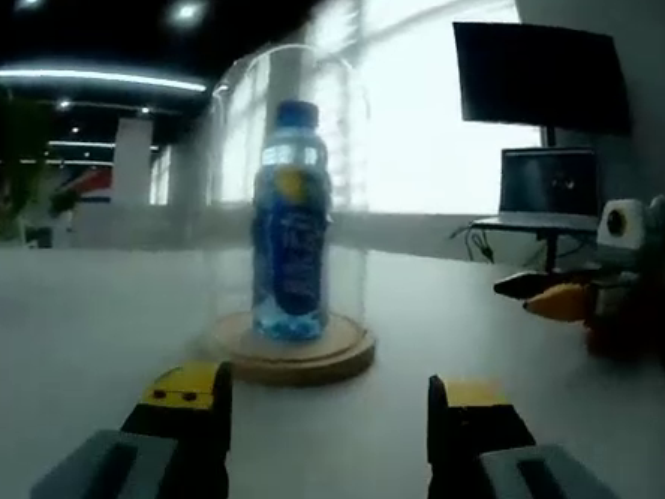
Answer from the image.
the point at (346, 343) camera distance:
271 millimeters.
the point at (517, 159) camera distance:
939 millimeters.
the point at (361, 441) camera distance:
160 millimeters.
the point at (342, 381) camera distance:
236 millimeters.
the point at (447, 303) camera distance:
481 millimeters.
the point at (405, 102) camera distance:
1621 millimeters.
